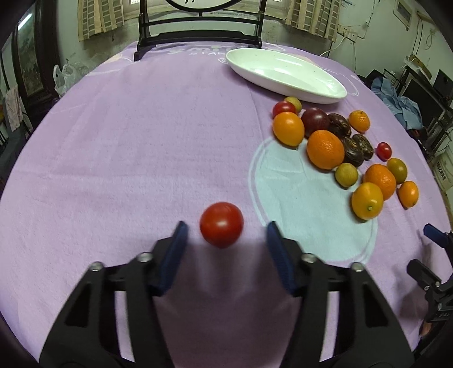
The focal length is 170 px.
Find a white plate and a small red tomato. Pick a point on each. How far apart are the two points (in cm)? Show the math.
White plate: at (285, 74), depth ~ 31.5 cm
Small red tomato: at (222, 220), depth ~ 10.4 cm
Difference in the image plane ~ 28.5 cm
Depth difference = 31.5 - 10.4 = 21.1 cm
Total distance = sqrt(difference in the image plane**2 + depth difference**2) = sqrt(28.5**2 + 21.1**2) = 35.5 cm
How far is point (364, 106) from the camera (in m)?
0.287
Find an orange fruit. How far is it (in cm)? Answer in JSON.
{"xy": [324, 147], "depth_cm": 15.1}
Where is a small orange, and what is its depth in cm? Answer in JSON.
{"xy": [359, 120], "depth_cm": 21.8}
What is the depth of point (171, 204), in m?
0.132
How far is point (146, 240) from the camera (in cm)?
11.4
